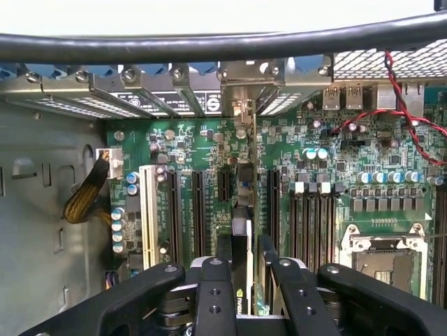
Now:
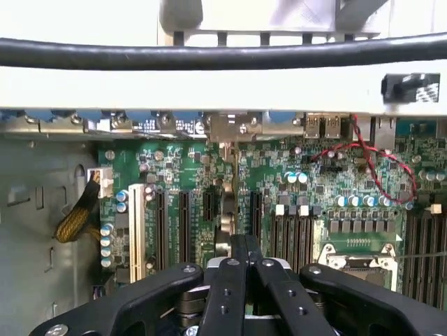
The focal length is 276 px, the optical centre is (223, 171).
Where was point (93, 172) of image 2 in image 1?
[102, 151]
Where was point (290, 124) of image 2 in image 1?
[316, 73]
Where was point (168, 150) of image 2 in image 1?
[179, 129]
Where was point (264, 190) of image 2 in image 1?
[281, 168]
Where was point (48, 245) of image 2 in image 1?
[57, 226]
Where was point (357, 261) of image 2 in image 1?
[383, 242]
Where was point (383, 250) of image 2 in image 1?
[411, 231]
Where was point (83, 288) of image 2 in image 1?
[95, 273]
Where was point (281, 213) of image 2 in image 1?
[301, 191]
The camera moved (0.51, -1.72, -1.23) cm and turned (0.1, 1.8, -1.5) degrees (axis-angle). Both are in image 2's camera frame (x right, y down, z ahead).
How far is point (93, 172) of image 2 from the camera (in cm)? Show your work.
Match in image 1: (102, 151)
Lens distortion: small
With the camera's turn undone = (102, 151) rotated by (-0.1, -1.8, 1.5) degrees = (92, 148)
Disparity in y = 148 - 172 = -24 px
Pixels from centre = 148 - 171 = -23 px
Depth = (focal length * move down - pixels from centre * move ahead) / disparity = (276 * (-1.72) - (-23) * (-1.23)) / (-24) = (-474.72 - 28.29) / (-24) = -503.01 / (-24) = 21.0 cm
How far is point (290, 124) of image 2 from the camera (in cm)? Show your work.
Match in image 1: (316, 73)
Lens distortion: small
With the camera's turn undone = (316, 73) rotated by (-0.1, -1.8, 1.5) degrees = (309, 77)
Disparity in y = 77 - 124 = -47 px
Pixels from centre = 77 - 171 = -94 px
Depth = (focal length * move down - pixels from centre * move ahead) / disparity = (276 * (-1.72) - (-94) * (-1.23)) / (-47) = (-474.72 - 115.62) / (-47) = -590.34 / (-47) = 12.6 cm
